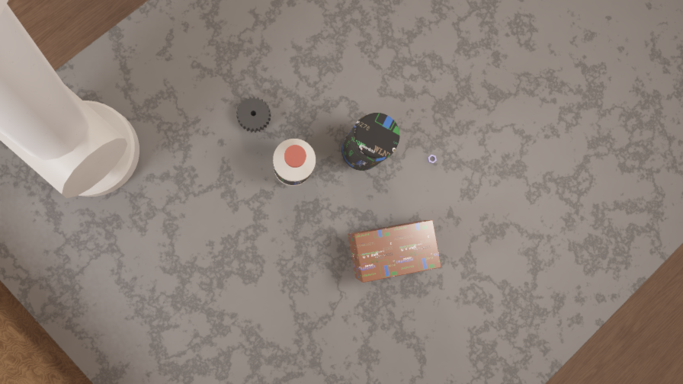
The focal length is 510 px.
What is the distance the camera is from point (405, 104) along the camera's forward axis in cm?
85.2

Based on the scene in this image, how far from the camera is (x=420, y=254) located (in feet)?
2.496

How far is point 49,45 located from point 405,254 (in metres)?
1.277

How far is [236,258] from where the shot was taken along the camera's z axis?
80.1cm

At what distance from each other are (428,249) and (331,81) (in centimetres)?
31.5

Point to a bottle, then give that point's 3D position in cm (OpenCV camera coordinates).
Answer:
(293,161), at (-6.5, -4.1, 69.5)

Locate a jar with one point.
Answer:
(370,141)

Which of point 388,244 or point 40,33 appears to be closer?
point 388,244

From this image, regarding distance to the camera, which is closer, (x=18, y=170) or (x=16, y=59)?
(x=16, y=59)

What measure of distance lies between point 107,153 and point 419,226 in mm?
447

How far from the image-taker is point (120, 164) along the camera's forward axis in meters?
0.757

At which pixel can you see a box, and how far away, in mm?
(394, 251), 756 mm

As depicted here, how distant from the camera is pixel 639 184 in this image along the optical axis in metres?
0.892

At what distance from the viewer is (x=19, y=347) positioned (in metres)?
0.754

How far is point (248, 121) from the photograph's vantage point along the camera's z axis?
797mm

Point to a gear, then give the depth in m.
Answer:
(251, 109), 0.799 m

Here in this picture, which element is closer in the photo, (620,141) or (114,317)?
(114,317)

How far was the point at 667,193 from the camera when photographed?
2.945 ft

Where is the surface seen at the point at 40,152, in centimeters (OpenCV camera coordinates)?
(-35.1, -4.7, 59.7)

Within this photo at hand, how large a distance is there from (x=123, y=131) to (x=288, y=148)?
0.262 meters

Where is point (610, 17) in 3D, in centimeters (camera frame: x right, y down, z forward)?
(47.9, -31.1, 91.0)
